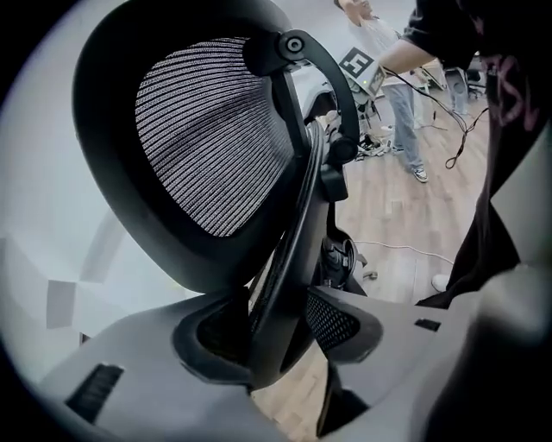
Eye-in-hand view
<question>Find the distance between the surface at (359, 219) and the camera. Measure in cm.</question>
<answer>105.5 cm</answer>
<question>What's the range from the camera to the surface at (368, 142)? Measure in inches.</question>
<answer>56.5 in</answer>
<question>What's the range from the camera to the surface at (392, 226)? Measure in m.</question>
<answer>0.839 m</answer>
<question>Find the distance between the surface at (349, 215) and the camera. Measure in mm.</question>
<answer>1136 mm</answer>
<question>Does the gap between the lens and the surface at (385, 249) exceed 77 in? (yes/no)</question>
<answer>No</answer>
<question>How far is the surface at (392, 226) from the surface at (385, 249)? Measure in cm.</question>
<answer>20.2 cm</answer>
